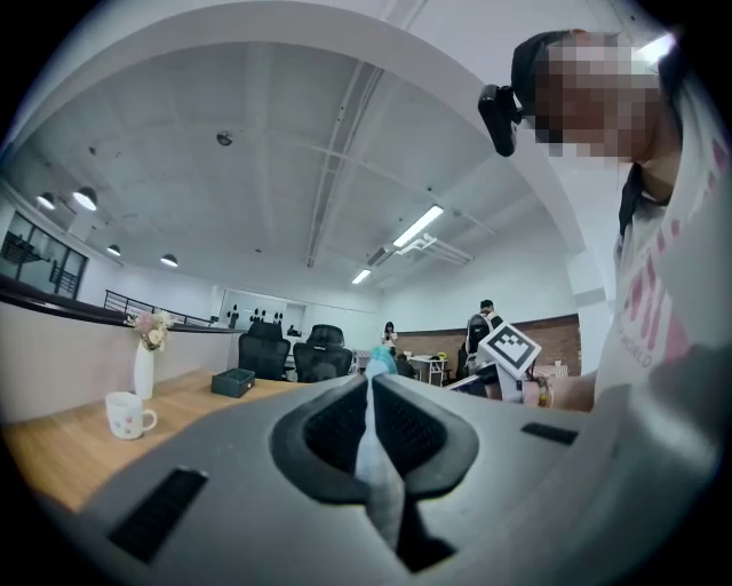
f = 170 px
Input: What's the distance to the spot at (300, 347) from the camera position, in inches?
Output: 52.6 inches
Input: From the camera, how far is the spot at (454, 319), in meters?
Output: 3.325 meters
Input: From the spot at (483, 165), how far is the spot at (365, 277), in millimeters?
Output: 3767 millimeters
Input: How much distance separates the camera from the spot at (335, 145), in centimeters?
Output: 192.6 centimeters
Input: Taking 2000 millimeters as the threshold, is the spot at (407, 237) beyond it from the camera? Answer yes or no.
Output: Yes
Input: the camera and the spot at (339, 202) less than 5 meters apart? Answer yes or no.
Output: Yes
